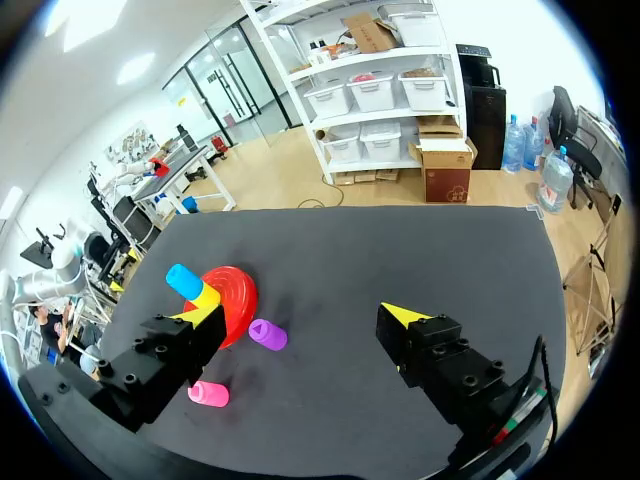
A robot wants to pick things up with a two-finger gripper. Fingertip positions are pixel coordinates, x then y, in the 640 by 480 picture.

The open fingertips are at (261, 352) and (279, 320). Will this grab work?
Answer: Yes

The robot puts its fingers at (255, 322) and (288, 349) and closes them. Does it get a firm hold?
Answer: Yes

